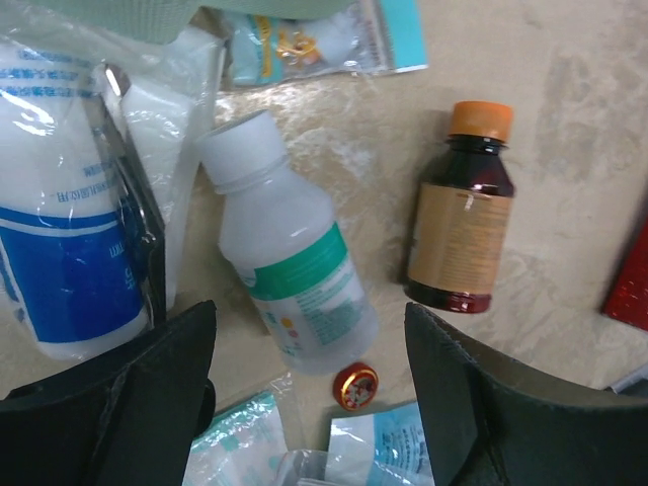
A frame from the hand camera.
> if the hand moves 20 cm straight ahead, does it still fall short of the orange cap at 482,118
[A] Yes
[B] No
B
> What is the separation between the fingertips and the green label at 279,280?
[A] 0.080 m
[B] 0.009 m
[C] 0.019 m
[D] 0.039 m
C
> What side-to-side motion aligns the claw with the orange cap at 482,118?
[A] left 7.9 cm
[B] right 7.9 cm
B
